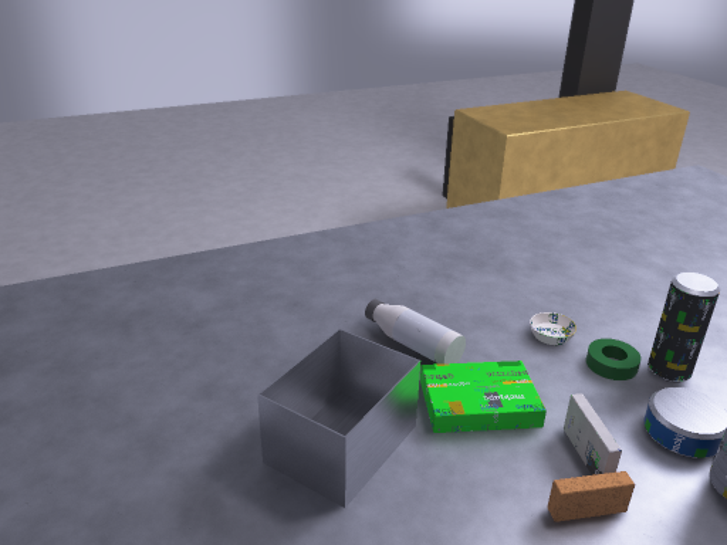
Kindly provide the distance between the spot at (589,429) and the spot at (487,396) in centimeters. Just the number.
11.9
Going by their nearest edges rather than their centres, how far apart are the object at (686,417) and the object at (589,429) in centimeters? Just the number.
7.7
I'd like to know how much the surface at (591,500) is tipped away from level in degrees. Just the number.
90
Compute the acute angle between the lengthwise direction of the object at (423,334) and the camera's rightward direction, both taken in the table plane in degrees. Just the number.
43
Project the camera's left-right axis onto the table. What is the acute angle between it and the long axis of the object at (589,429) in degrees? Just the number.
80
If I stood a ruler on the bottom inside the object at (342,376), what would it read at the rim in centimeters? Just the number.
9.1
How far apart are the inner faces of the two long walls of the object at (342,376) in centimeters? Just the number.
10.3
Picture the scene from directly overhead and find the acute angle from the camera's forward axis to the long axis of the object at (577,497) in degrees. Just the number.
79
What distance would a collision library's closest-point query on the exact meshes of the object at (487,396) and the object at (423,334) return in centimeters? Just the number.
1.1
